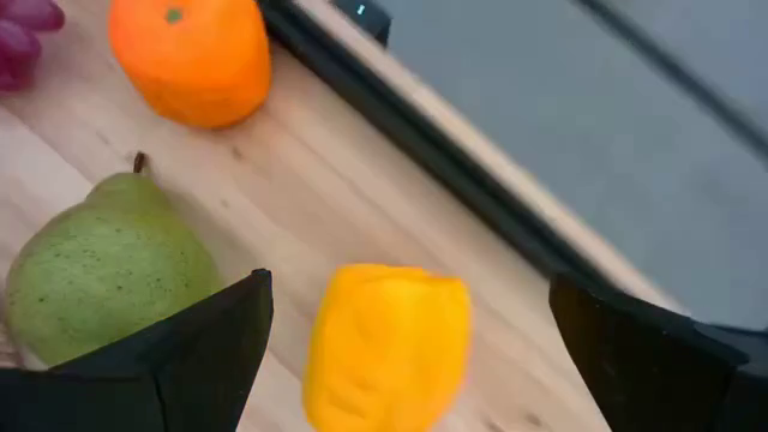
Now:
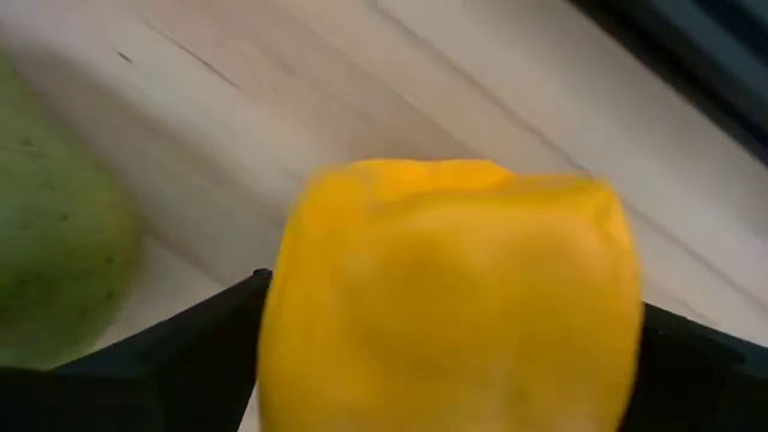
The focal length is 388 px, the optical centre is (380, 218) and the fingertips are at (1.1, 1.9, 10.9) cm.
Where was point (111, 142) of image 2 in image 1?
[207, 246]
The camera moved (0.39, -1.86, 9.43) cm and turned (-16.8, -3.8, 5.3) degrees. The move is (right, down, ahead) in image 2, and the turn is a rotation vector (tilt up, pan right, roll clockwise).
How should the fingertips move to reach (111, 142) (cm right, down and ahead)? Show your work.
Same point in image 1: (207, 246)
Lens distortion: small
Corrected for the turn = (207, 246) rotated by (16.8, 3.8, -5.3) degrees = (233, 146)
Shift in x = 233 - 111 = 122 px
Pixels from centre = 233 - 380 = -147 px
Depth = (focal length * move right - pixels from centre * move ahead) / shift = (388 * 0.39 - (-147) * 9.43) / 122 = (151.32 - (-1386.21)) / 122 = 1537.53 / 122 = 12.6 cm
Right of the camera = (x - centre x) * depth / focal length = (111 - 380) * 12.6 / 388 = -8.7 cm
Down from the camera = (y - centre y) * depth / focal length = (142 - 218) * 12.6 / 388 = -2.5 cm
From the fingertips = (right, down, depth) - fingertips = (-8.7, -2.5, 12.6) - (1.1, 1.9, 10.9) = (-9.8, -4.4, 1.7) cm
Between the fingers? no
